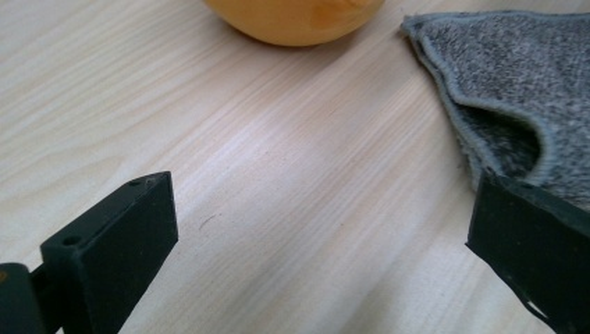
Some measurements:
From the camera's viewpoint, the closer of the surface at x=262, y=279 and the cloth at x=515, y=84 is the surface at x=262, y=279.
